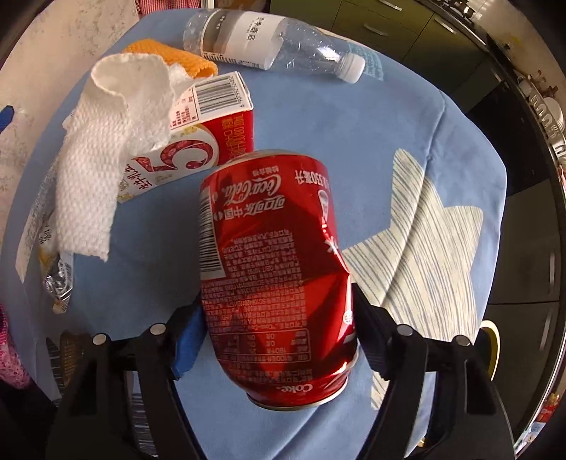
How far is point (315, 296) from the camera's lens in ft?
0.24

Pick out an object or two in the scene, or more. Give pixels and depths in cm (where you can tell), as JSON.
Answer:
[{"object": "blue tablecloth", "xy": [354, 116], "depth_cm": 16.2}, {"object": "round yellow-rimmed bin", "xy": [490, 350]}, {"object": "dented red cola can", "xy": [276, 262], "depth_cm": 7.9}]

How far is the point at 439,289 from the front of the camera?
14.4 cm

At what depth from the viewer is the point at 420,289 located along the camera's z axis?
0.464 ft

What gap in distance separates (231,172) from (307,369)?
0.09 metres

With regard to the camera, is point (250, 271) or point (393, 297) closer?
point (250, 271)

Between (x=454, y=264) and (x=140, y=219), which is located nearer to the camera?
(x=140, y=219)

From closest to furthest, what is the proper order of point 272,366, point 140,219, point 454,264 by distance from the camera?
point 272,366
point 140,219
point 454,264

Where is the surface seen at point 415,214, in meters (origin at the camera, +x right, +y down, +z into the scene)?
(0.109, -0.015, 0.152)

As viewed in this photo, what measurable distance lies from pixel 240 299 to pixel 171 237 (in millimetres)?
77

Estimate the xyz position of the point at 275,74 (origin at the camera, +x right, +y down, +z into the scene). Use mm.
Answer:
(-4, -143, 160)

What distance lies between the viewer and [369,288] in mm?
137

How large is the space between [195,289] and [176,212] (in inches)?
2.04

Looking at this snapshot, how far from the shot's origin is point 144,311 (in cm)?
11.7

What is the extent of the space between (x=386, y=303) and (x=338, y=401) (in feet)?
0.27

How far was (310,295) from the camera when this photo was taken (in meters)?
0.07

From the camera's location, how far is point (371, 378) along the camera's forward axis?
12.4cm

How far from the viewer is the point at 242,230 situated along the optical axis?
0.275 feet
